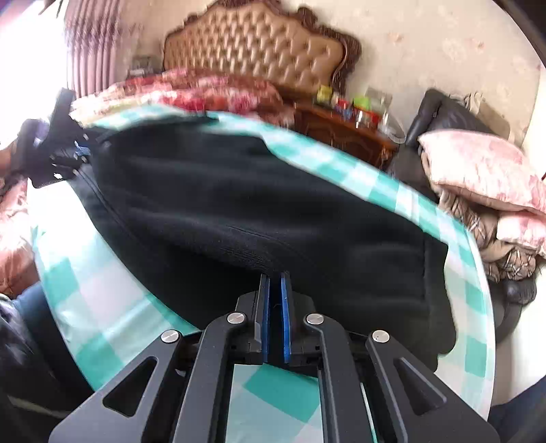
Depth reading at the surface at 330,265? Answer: 0.172 meters
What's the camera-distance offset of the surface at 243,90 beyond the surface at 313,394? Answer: 0.889 meters
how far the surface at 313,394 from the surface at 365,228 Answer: 0.165 meters
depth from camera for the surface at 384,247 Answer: 0.196 meters
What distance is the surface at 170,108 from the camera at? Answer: 0.621 meters
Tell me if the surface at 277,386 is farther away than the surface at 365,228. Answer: no
